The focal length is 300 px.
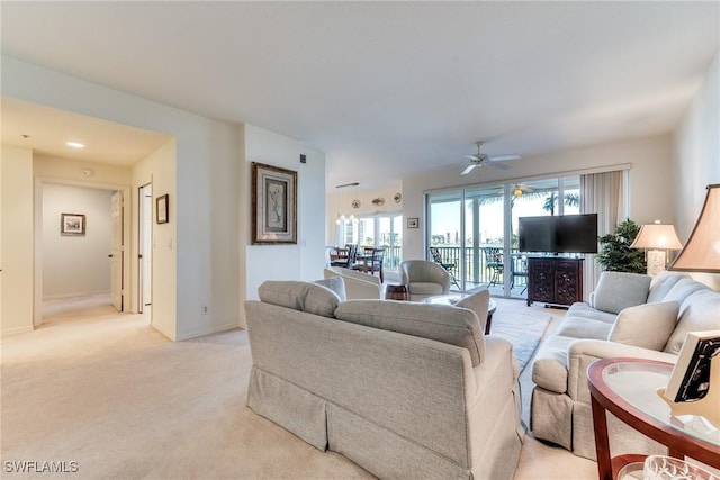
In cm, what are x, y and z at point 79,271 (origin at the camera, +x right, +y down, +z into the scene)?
(-553, 62, 597)

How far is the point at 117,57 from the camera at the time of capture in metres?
2.41

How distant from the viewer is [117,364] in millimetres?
2727

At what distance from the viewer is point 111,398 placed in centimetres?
215

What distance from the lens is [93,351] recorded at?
304 cm

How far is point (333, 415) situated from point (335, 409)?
38mm

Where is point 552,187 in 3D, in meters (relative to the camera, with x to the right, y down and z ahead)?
(3.37, -0.92, 5.30)

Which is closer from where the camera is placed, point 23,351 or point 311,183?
point 23,351

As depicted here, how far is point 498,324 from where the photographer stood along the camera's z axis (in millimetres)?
3947

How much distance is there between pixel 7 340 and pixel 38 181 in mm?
1964

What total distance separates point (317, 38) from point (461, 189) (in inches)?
186

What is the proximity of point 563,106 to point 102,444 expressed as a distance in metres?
4.71

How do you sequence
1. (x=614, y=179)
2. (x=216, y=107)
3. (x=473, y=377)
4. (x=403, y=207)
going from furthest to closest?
(x=403, y=207) > (x=614, y=179) > (x=216, y=107) > (x=473, y=377)

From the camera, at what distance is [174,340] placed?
336cm

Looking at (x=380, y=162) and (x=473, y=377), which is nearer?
(x=473, y=377)

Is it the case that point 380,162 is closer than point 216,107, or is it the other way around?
point 216,107

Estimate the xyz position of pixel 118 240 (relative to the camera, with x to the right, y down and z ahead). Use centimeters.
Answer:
(-392, 0, 492)

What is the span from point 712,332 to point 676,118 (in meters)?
4.18

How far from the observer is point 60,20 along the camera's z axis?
78.8 inches

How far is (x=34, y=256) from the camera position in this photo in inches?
149

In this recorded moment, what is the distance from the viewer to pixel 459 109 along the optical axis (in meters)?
3.35

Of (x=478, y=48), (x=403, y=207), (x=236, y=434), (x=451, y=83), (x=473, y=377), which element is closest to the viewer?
(x=473, y=377)

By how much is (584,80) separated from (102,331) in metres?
5.83
